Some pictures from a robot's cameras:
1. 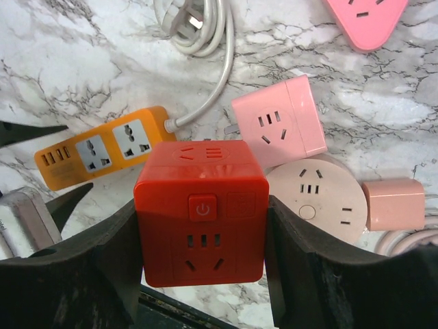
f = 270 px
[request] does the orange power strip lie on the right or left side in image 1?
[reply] left
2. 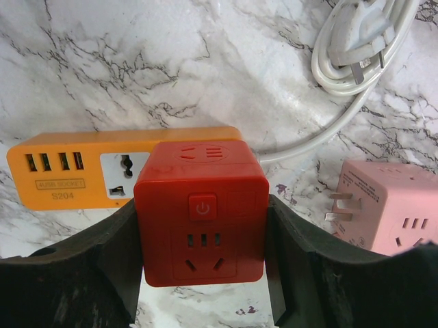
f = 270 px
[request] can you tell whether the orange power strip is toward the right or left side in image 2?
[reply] left
